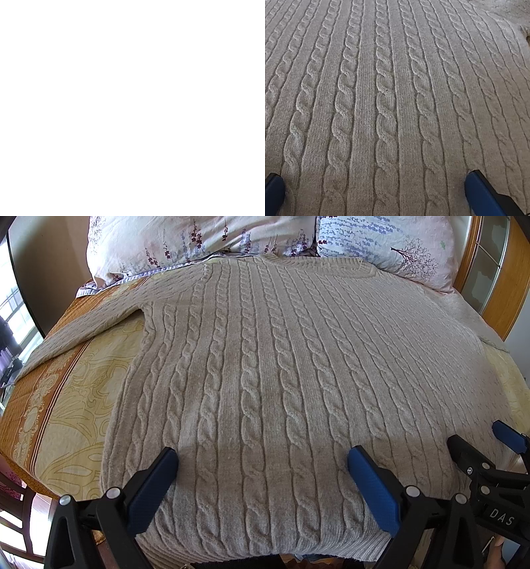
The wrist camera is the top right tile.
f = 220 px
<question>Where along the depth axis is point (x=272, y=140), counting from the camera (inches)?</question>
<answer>Depth: 4.5 inches.</answer>
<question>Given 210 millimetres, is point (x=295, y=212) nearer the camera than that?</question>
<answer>Yes.</answer>
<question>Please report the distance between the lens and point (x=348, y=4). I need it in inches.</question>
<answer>Approximately 9.5 inches.</answer>
